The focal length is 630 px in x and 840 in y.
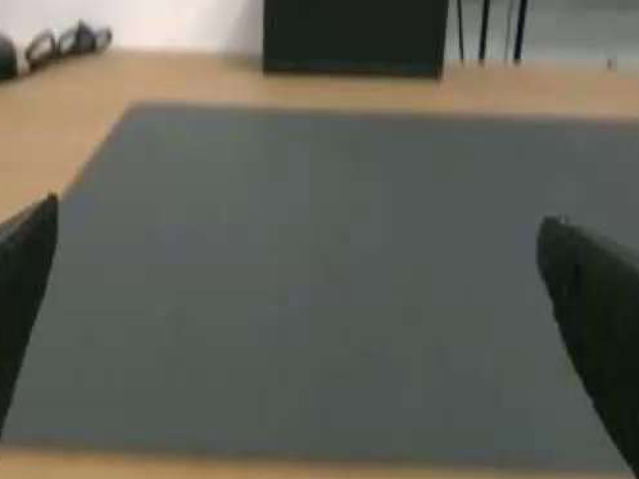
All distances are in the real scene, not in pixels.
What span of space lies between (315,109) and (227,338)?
12.78 inches

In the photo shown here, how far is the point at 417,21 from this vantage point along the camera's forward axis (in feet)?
2.26

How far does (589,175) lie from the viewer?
1.554 ft

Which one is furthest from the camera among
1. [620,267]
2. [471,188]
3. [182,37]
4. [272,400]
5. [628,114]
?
[182,37]

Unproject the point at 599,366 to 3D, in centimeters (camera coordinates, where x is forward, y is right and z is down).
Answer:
(11.5, 4.8, 1.7)

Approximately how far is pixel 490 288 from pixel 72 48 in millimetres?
587

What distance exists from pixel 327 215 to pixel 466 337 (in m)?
0.12

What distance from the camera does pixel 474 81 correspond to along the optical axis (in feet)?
2.34

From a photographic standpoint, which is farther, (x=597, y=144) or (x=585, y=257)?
(x=597, y=144)

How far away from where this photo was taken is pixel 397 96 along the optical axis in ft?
2.11

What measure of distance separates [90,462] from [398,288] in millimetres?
167

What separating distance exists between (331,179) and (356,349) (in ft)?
0.56

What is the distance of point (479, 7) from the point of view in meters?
3.02

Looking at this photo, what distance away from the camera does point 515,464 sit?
0.23m

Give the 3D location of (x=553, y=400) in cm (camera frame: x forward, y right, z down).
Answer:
(26.1, 9.2, 4.8)

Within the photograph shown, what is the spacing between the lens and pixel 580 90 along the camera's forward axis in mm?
696

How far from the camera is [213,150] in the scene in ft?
1.54

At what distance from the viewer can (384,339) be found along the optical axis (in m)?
0.28

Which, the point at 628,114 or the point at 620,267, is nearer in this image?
the point at 620,267

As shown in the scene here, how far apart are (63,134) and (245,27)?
0.36 meters

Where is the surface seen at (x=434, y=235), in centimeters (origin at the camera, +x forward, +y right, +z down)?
(37.3, 6.5, -0.2)

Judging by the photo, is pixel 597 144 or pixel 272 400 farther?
pixel 597 144

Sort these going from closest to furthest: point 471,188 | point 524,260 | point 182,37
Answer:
point 524,260, point 471,188, point 182,37
